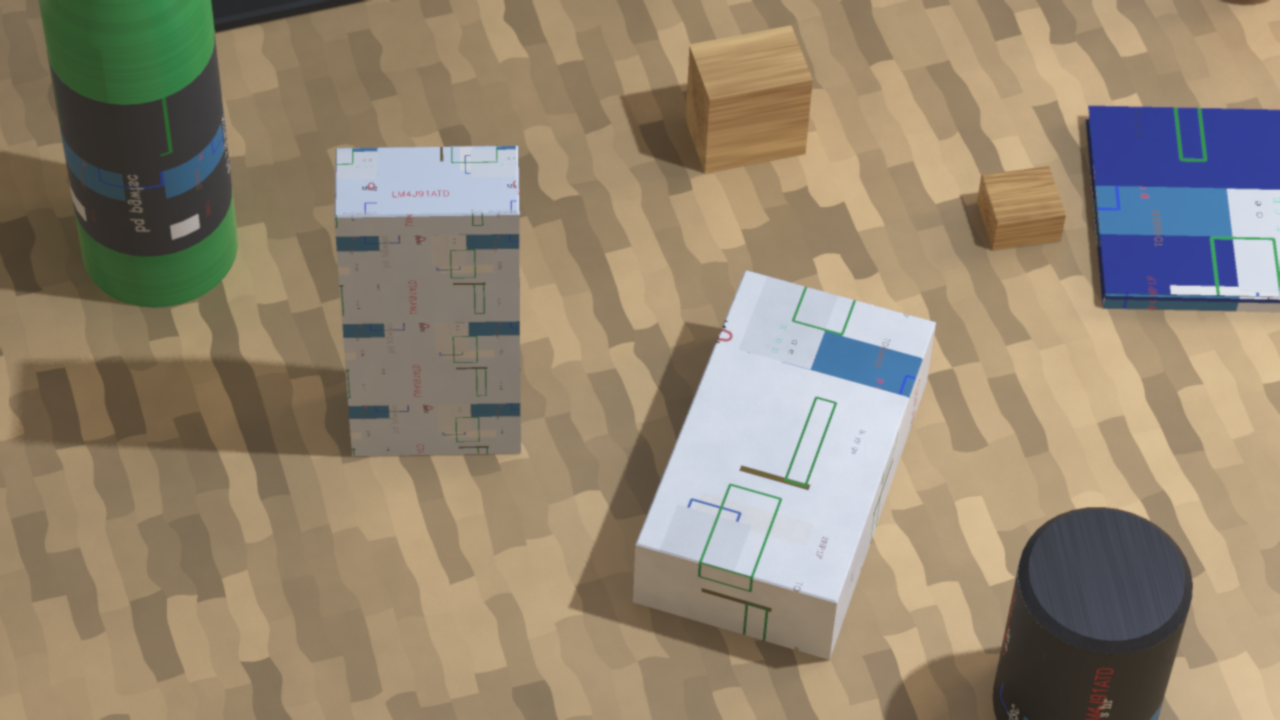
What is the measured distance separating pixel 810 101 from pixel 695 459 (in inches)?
9.04

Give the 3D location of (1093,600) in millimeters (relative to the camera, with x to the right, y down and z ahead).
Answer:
(190, 101, 1440)

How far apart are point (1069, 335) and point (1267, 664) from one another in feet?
0.655

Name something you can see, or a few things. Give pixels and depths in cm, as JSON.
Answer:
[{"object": "box", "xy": [783, 464], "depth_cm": 155.2}]

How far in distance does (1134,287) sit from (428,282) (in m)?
0.370

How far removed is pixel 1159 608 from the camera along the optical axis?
1438 millimetres

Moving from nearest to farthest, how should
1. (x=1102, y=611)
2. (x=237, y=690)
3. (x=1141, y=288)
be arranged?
(x=1102, y=611)
(x=237, y=690)
(x=1141, y=288)

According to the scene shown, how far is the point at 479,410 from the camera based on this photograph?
1.582 m

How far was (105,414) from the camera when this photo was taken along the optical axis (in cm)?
161.9

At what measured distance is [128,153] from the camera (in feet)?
5.131

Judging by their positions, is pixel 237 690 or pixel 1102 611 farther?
pixel 237 690

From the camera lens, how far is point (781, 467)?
1.551 metres

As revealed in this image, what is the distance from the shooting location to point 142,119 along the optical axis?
1.546 m

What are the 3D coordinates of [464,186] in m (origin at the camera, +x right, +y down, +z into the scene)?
(-0.075, -0.075, 1.475)

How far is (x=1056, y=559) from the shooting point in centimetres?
145.1

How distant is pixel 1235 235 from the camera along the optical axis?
5.529ft

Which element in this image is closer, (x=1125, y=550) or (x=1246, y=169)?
(x=1125, y=550)

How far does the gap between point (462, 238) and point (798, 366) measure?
19.1 cm
